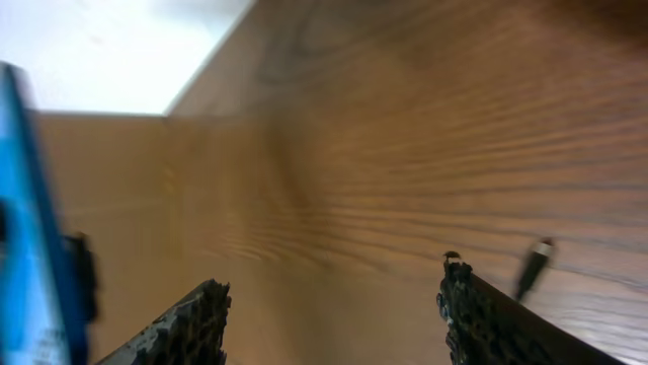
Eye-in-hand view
1. From the wrist camera view, is the phone on the gripper's left side?
yes
2. How far does the hand need to go straight ahead to be even with the phone, in inches? Digits only.
0.6
3. In the gripper frame, where vertically is the phone compared with the gripper's line of pointing, in inches?
0.8 down
